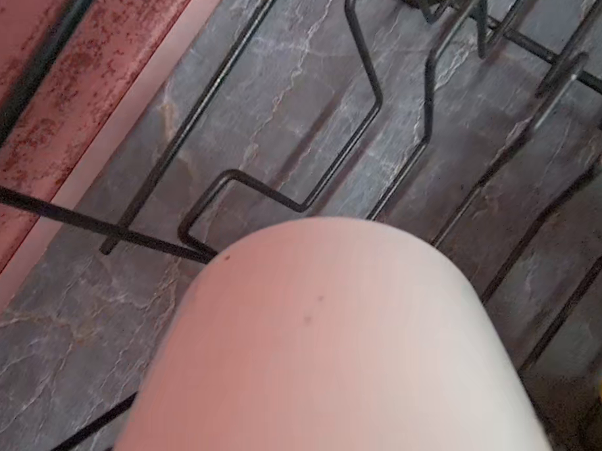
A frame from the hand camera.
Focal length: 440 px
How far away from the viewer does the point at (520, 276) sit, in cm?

I'd estimate 18.2 centimetres.

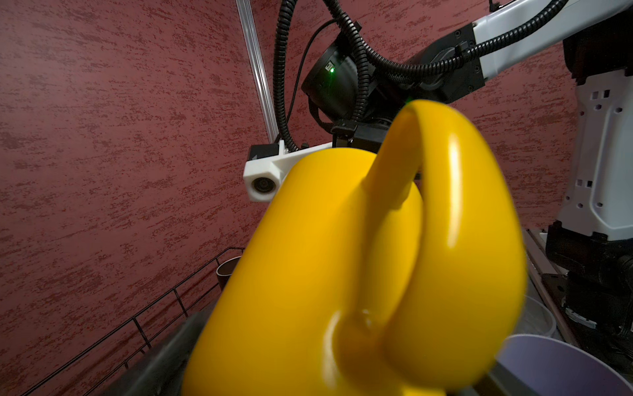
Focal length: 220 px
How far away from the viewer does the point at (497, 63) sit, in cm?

I'd estimate 21.5 centimetres.

